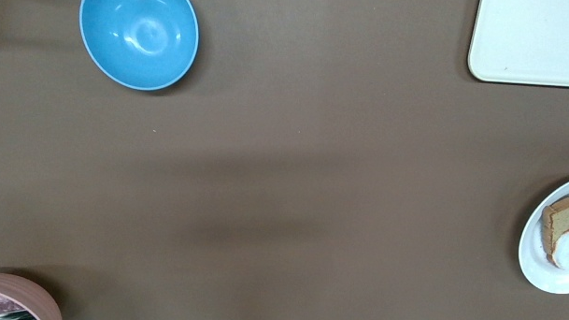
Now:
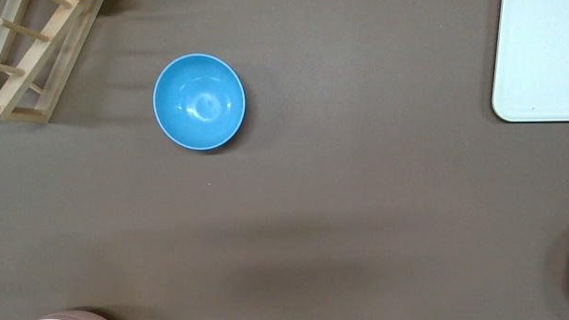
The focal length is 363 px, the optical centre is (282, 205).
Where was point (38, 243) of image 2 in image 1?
out of view
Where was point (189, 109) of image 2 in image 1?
[127, 37]
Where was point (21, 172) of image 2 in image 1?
out of view
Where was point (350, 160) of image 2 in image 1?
[316, 112]
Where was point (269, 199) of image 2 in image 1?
[224, 151]
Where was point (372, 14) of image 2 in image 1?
out of view
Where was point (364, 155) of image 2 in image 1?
[331, 107]
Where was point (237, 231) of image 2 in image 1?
[187, 185]
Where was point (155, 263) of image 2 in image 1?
[90, 219]
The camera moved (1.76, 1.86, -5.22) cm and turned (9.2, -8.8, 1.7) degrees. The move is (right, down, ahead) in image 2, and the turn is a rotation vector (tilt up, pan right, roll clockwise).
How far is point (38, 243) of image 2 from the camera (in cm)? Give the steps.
In image 1: out of view, so can't triangulate
Depth ≈ 62.6 cm
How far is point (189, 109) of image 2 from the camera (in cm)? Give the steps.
In image 1: (127, 37)
Lens distortion: small
Corrected for the turn = (127, 37) rotated by (-9.2, 8.8, -1.7) degrees = (192, 113)
Parallax in y = 113 - 109 = 4 px, too small to triangulate
Depth ≈ 55.4 cm
